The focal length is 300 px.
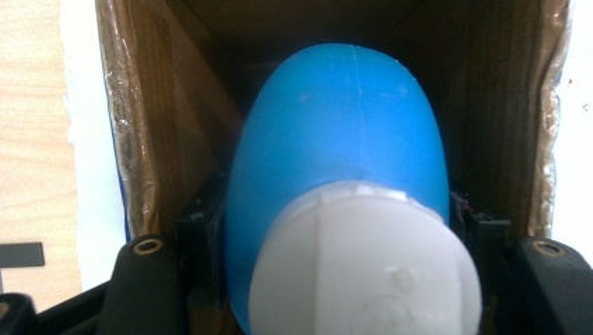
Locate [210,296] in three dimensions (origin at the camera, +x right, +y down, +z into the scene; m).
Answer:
(-0.022, 0.032, 0.075)

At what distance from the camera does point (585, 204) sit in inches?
9.59

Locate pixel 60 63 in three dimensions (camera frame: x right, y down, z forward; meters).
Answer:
(-0.186, -0.083, 0.237)

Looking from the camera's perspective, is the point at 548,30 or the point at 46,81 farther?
the point at 46,81

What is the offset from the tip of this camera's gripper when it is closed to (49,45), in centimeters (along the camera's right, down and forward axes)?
(-20.3, -10.4, 12.2)

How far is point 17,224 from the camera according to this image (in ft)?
0.835

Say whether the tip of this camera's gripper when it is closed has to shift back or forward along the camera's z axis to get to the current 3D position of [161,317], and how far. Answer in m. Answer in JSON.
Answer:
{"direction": "back", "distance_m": 0.061}

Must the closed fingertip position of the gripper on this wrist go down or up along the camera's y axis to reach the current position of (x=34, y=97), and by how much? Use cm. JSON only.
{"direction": "up", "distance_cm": 6.4}

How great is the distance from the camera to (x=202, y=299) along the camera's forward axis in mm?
76

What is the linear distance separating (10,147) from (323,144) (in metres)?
0.297

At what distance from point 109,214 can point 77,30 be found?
144 millimetres

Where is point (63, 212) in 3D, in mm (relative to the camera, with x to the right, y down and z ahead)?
(-196, 38, 253)

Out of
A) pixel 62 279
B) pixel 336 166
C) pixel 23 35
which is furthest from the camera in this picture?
pixel 62 279

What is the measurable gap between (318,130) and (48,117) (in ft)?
0.881

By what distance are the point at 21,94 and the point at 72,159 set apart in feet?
0.208

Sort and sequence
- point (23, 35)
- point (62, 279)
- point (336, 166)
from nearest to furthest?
point (336, 166) → point (23, 35) → point (62, 279)

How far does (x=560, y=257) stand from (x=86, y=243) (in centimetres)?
29.3

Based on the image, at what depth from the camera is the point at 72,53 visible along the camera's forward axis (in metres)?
0.230

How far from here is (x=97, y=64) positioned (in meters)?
0.231

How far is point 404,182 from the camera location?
0.073 m

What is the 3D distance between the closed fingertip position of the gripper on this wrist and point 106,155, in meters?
0.202

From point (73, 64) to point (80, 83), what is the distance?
0.57 inches

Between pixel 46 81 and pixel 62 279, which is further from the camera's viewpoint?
pixel 62 279

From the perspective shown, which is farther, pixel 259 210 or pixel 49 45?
pixel 49 45

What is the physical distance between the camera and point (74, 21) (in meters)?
0.227

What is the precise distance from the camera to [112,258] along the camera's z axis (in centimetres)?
24.5

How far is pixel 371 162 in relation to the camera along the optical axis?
0.072m
